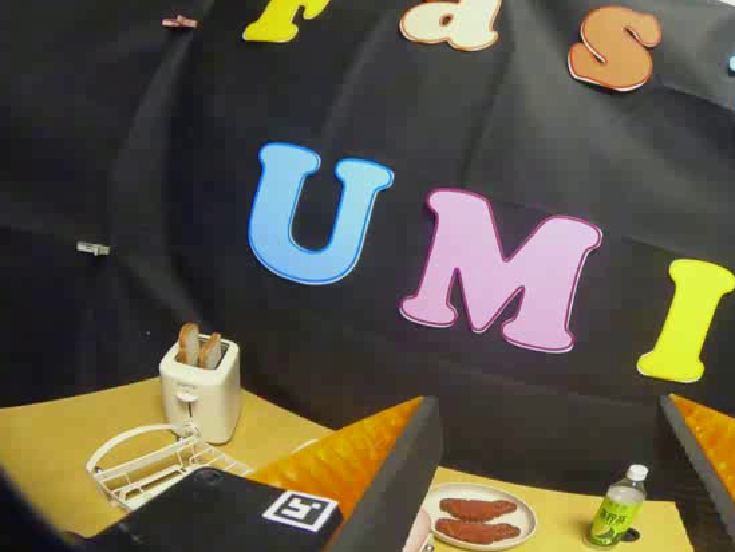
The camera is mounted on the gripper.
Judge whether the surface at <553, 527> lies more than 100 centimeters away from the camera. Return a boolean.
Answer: False
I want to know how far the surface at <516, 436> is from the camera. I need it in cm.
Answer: 82.4 centimeters
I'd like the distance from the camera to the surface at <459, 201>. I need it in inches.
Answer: 32.6 inches
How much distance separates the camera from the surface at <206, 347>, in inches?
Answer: 31.1 inches
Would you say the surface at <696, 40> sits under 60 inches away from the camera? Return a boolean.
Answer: True
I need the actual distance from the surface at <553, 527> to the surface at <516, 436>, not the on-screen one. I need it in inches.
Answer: 10.4 inches
